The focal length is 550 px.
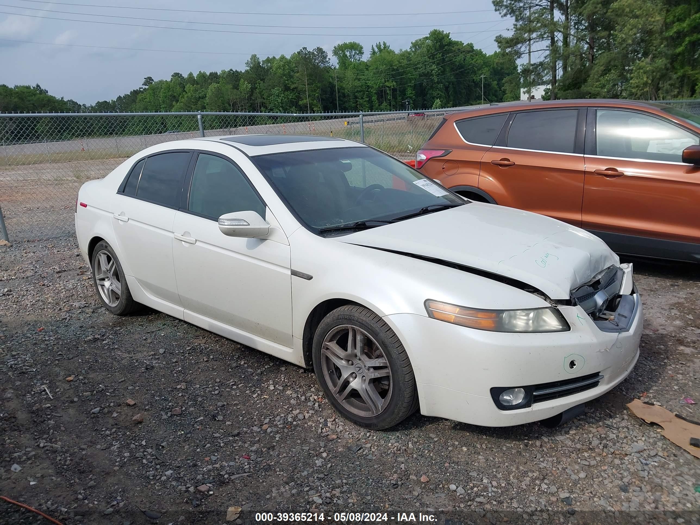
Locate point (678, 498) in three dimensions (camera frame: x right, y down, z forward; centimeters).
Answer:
(147, 106, 245)

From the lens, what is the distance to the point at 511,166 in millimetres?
6016

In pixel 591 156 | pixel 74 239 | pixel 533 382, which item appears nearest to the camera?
pixel 533 382

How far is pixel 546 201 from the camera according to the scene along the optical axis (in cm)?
585

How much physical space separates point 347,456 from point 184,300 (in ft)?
6.29

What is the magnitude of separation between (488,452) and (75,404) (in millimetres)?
2581

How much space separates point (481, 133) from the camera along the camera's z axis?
21.0ft

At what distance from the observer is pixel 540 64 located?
45.6 m

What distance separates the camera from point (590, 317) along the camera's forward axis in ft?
9.57

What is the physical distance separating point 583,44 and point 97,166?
42026 millimetres

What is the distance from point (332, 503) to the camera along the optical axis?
2.54 metres

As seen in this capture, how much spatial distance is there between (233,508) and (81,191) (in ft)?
12.7

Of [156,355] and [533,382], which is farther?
[156,355]

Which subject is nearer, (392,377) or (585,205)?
(392,377)

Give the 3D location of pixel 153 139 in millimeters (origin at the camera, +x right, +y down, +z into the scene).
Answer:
(-3884, -2431, 10781)

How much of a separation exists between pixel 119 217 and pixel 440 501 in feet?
11.6

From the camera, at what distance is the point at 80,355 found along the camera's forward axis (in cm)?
428

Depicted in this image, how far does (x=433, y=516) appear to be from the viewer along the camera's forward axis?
2430 mm

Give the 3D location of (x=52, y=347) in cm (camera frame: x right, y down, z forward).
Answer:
(-242, 69, 445)

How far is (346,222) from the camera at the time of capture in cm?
355

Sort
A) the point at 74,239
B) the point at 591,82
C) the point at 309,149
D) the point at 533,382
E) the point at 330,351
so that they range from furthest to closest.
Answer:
1. the point at 591,82
2. the point at 74,239
3. the point at 309,149
4. the point at 330,351
5. the point at 533,382

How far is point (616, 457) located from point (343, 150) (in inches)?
111
